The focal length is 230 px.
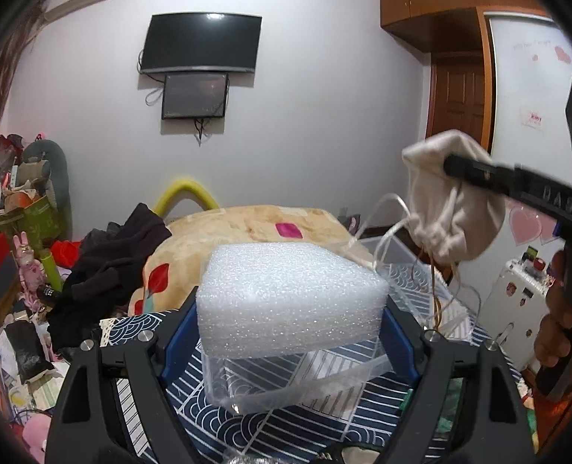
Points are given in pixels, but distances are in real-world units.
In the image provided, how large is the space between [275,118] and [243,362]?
1.489 m

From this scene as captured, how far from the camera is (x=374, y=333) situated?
3.52 inches

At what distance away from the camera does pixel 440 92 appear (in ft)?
4.943

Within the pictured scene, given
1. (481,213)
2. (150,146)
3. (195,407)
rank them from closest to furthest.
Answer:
(481,213), (195,407), (150,146)

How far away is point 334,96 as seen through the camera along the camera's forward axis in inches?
57.39

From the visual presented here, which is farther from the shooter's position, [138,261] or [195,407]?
[138,261]

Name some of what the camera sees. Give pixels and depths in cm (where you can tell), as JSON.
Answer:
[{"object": "clear box", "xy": [311, 382]}, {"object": "foam block", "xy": [289, 300], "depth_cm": 7.9}, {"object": "bed", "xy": [251, 226], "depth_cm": 77.6}]

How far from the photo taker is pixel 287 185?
1.650m

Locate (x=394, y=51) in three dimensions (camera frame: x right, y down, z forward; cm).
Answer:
(96.5, -162.4, 140.0)

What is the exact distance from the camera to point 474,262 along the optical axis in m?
0.999

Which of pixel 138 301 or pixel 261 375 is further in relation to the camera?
pixel 138 301

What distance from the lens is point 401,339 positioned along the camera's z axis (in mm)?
72

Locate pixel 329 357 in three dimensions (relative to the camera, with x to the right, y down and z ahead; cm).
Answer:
(4.7, 13.7, 22.0)

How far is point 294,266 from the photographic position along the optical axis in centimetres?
10.6

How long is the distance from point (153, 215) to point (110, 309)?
1.244 feet

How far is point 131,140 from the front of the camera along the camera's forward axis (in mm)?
1113

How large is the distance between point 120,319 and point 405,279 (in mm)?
386

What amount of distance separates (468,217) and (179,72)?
1.495 metres
